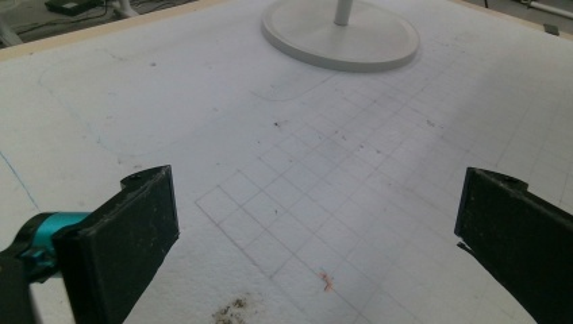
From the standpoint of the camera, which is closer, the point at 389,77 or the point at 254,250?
the point at 254,250

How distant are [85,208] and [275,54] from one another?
245 mm

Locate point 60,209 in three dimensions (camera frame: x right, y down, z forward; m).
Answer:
(-0.142, 0.030, 0.182)

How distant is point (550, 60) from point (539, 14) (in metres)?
2.74

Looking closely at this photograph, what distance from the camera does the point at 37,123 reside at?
23.1 centimetres

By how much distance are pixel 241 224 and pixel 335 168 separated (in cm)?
8.5

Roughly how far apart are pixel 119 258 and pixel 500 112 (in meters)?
0.36

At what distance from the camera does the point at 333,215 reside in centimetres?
19.7

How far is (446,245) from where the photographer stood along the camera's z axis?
18.9 centimetres

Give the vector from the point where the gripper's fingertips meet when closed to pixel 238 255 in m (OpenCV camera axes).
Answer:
(-0.038, 0.048, 0.059)

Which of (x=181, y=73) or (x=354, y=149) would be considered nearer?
(x=354, y=149)

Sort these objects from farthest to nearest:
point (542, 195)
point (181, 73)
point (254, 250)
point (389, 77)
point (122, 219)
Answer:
point (389, 77) → point (181, 73) → point (542, 195) → point (254, 250) → point (122, 219)

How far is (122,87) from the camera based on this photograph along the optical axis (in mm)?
273

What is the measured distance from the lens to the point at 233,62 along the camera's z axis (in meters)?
0.32

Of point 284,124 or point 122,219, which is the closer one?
point 122,219

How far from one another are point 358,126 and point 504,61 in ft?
0.89

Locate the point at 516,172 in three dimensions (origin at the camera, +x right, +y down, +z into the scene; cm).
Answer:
(19.1, 0.9, 24.1)

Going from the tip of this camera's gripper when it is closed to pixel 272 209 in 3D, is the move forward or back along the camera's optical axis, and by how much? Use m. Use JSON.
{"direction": "forward", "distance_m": 0.082}

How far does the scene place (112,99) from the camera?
10.21 inches

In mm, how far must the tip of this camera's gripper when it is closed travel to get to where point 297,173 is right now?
106

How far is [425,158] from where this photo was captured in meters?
0.24

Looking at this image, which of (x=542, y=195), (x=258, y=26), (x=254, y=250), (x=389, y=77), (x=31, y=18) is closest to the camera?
(x=254, y=250)

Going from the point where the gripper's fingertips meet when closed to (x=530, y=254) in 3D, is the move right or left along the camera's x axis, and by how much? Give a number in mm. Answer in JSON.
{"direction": "right", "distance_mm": 46}

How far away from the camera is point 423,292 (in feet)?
0.55

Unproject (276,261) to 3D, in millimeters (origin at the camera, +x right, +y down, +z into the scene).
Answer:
(-6, 59, 172)

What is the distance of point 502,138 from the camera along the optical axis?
0.27 metres

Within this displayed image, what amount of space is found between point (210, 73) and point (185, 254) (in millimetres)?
196
